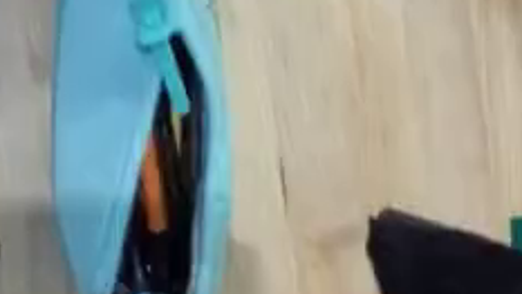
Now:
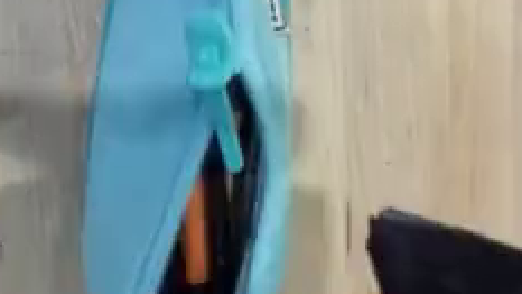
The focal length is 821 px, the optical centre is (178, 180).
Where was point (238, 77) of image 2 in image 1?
[179, 34]
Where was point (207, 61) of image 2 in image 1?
[150, 24]
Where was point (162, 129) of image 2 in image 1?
[117, 88]
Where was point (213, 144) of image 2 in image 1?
[162, 91]
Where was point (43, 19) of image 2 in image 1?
[3, 18]
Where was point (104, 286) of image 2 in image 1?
[79, 230]
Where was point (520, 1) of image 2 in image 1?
out of view
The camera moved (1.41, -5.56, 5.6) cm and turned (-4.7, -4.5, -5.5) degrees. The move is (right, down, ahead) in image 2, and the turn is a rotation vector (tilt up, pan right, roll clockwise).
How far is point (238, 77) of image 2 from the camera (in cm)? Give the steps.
Match in image 1: (179, 34)
Lens distortion: small
Without the rotation = (179, 34) rotated by (4.7, 4.5, 5.5) degrees = (262, -33)
Shift in y = -33 - 77 = -110 px
Pixels from centre = -33 - 180 = -213 px
Depth = (focal length * move down - pixels from centre * move ahead) / shift = (821 * (-5.56) - (-213) * 5.6) / (-110) = (-4564.76 - (-1192.8)) / (-110) = -3371.96 / (-110) = 30.7 cm
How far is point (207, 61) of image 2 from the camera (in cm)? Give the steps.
Match in image 1: (150, 24)
Lens distortion: small
Without the rotation = (150, 24) rotated by (4.7, 4.5, 5.5) degrees = (233, -46)
Shift in y = -46 - 61 = -107 px
Pixels from centre = -46 - 180 = -226 px
Depth = (focal length * move down - pixels from centre * move ahead) / shift = (821 * (-5.56) - (-226) * 5.6) / (-107) = (-4564.76 - (-1265.6)) / (-107) = -3299.16 / (-107) = 30.8 cm
